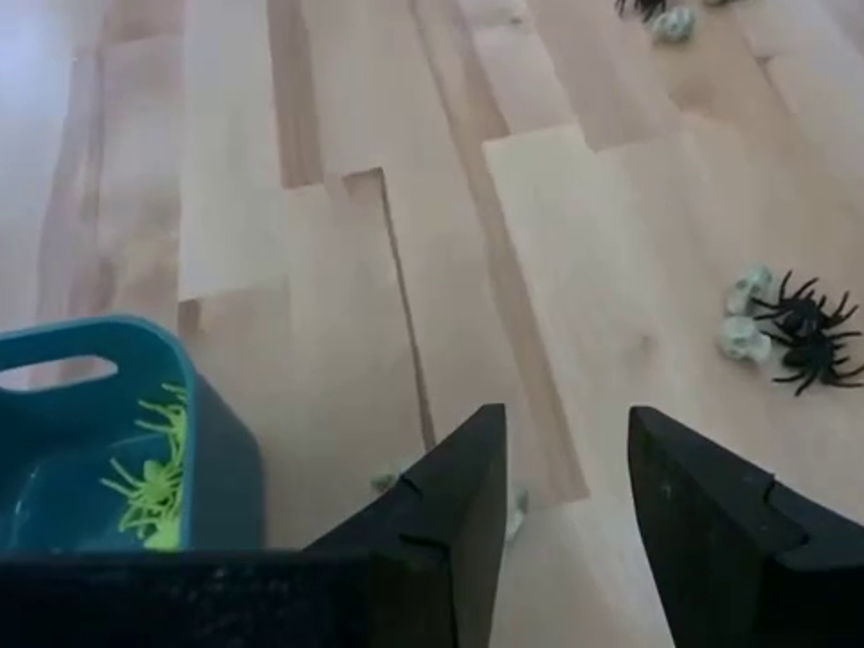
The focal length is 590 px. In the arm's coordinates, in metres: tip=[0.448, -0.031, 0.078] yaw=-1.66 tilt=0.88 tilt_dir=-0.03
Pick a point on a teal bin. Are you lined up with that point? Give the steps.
Teal bin: at (29, 443)
Where the gripper would land if lowered straight down: (570, 521)
Gap right in the image ~ -0.170 m
Gap up in the image ~ 0.022 m
Image right, in the arm's axes = (cos(yaw), sin(yaw)) = (cos(-1.66), sin(-1.66)) = (-0.089, -0.996)
Image up, in the arm's axes = (-sin(yaw), cos(yaw)) = (0.996, -0.089)
Move = gap right * image right + gap up * image up = -0.170 * (-0.089, -0.996) + 0.022 * (0.996, -0.089) = (0.037, 0.167) m
New position = tip + move = (0.448, -0.031) + (0.037, 0.167) = (0.485, 0.136) m
Distance to move = sqrt(0.037**2 + 0.167**2) = 0.171 m
Lined up (within 0.02 m)? 0.171 >= 0.02, so no
